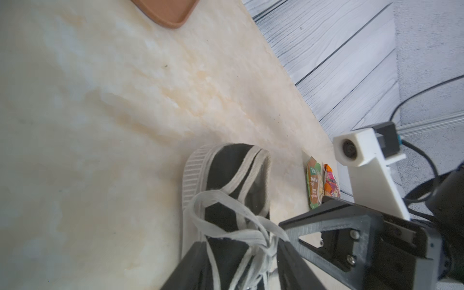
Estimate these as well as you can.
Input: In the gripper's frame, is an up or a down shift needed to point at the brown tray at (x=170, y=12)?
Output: up
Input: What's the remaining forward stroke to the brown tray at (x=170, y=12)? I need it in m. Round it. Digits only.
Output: 0.18
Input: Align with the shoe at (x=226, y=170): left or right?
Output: left
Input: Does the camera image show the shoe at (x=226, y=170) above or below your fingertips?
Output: above
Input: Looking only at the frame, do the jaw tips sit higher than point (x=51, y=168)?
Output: no
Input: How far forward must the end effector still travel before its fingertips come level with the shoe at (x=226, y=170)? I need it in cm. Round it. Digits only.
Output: 6
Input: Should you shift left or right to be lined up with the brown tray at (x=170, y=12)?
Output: left
